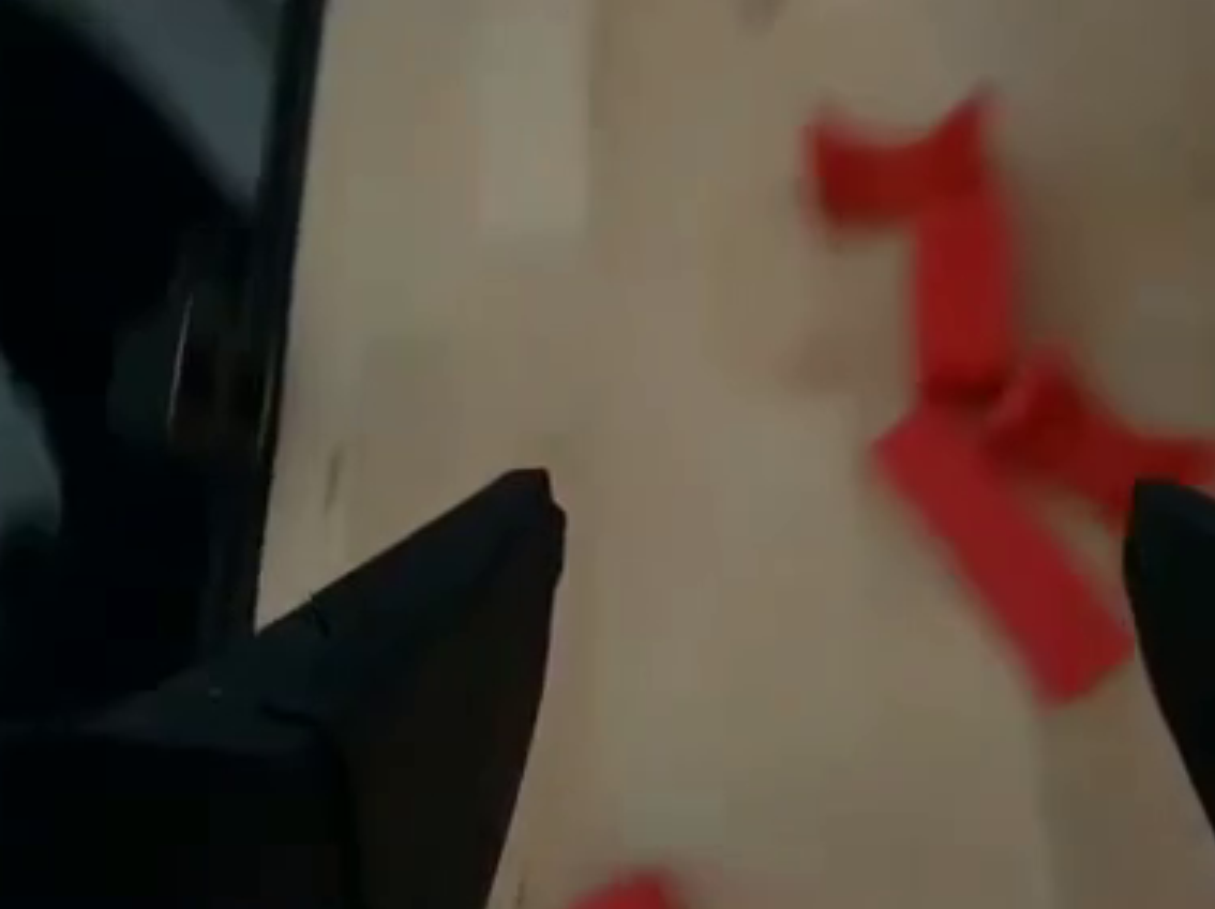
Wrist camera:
Q: Is the red block at (1049, 611) narrower than 0.5 inches or not?
A. Yes B. No
A: B. No
Q: For the red block at (1049, 611) to end up horizontally centred in the image, which way sideways does it need to move?
A. left B. right
A: A. left
